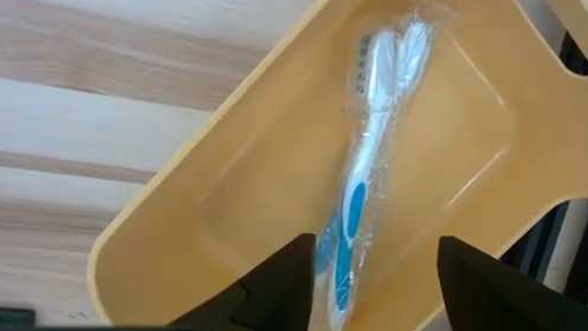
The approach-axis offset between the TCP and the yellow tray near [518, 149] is 12 centimetres.
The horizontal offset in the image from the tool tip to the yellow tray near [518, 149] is 9 centimetres to the right.
